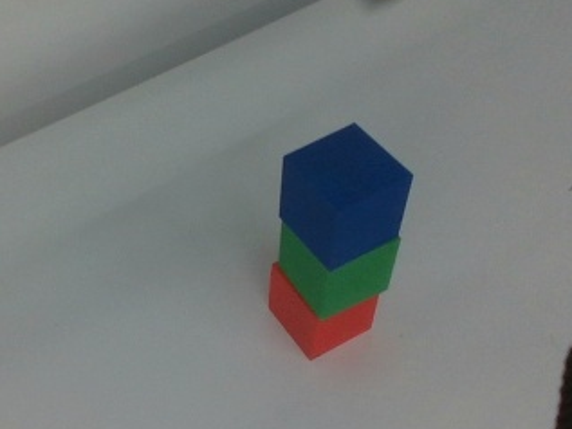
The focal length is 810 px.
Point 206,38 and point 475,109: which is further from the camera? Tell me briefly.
Point 206,38 is the farther one.
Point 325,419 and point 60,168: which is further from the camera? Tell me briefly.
Point 60,168 is the farther one.
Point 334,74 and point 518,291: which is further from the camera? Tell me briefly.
Point 334,74 is the farther one.
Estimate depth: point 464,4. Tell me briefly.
Maybe 76.8 cm.
